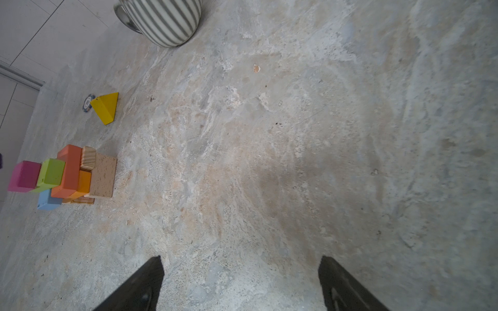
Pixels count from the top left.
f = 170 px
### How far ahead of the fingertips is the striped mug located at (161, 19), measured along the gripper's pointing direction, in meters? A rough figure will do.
0.21 meters.

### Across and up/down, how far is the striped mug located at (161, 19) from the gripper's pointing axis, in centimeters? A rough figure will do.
Left: 9 centimeters, up: 14 centimeters.

